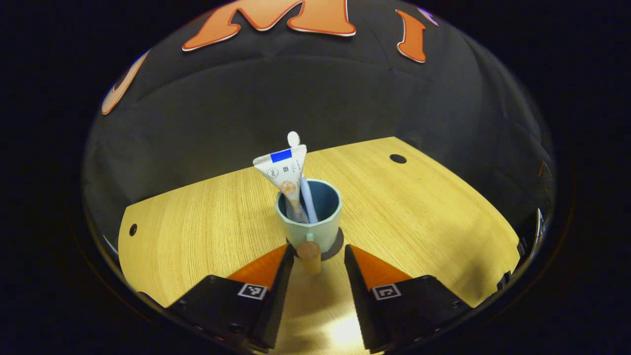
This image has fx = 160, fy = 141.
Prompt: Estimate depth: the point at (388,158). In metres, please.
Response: 0.456 metres

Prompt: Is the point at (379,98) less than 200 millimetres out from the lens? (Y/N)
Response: N

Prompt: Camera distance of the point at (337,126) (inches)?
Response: 17.0 inches

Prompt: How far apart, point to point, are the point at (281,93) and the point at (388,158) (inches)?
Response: 14.6 inches

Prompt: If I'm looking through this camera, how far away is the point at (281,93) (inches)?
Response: 12.0 inches

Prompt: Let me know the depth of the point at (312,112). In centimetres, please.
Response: 37.2 centimetres

